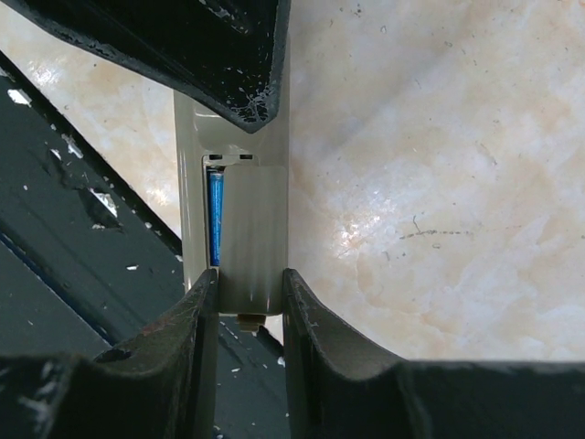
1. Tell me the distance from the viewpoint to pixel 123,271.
about 196mm
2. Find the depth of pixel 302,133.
about 183mm
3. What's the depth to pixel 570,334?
about 212mm
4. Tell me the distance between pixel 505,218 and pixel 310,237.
about 93mm
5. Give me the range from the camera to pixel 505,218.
about 196mm
